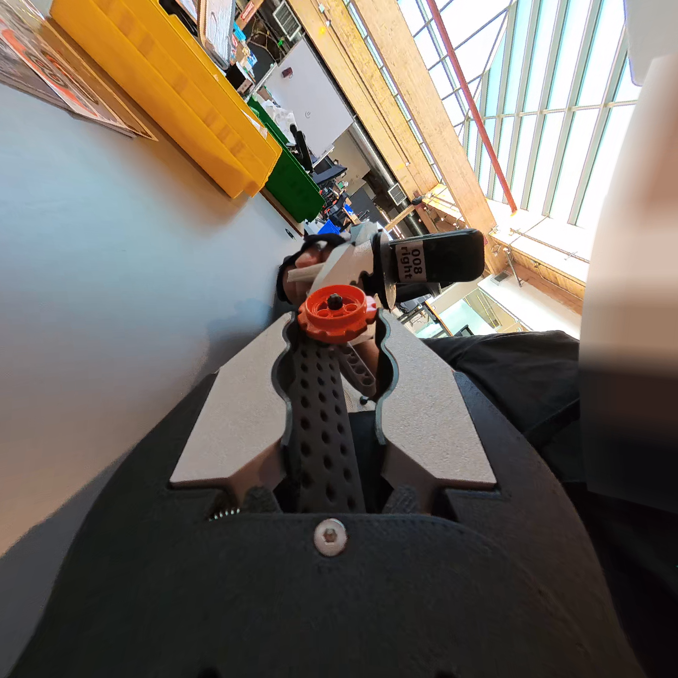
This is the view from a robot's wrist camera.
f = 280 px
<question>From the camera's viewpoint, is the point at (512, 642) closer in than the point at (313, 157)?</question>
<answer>yes</answer>
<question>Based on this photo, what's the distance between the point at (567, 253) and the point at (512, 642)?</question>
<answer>Looks like 255.0 inches.</answer>
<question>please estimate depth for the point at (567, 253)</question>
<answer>Close to 194.6 inches.</answer>
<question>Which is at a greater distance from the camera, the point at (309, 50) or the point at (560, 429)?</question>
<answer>That's the point at (309, 50).</answer>
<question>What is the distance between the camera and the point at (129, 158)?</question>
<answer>About 11.3 inches.</answer>
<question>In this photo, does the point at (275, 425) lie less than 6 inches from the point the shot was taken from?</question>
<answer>yes</answer>
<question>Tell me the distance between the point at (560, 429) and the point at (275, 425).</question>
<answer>Roughly 11.3 inches in a straight line.</answer>
